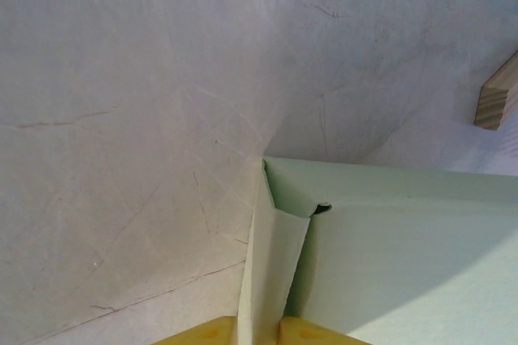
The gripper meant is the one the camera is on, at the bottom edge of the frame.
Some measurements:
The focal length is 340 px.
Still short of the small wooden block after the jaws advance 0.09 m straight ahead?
Yes
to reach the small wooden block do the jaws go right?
Yes
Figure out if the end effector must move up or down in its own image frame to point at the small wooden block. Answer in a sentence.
To aim directly at the small wooden block, the end effector must shift, in its own camera frame, up.
